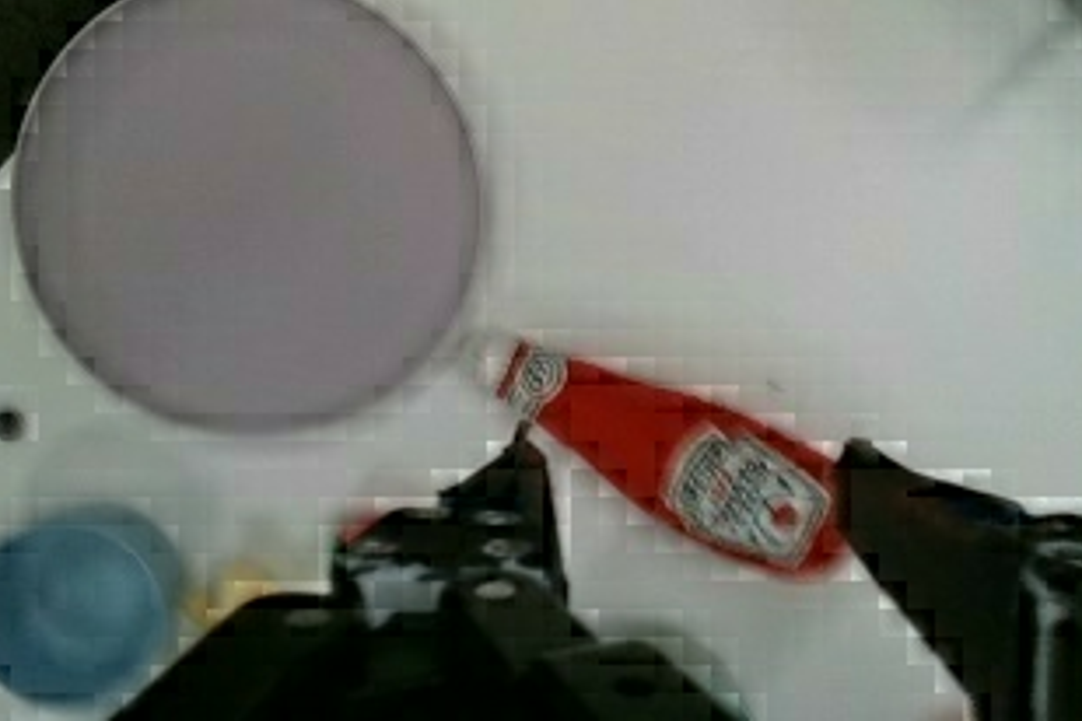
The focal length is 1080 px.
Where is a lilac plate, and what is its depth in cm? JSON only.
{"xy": [250, 197], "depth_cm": 59.7}
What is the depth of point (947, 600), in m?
0.147
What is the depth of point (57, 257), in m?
0.588
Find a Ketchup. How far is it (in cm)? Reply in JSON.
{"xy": [677, 460], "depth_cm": 57.3}
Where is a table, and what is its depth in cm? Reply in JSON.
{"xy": [779, 141], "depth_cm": 60.9}
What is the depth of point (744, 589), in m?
0.603
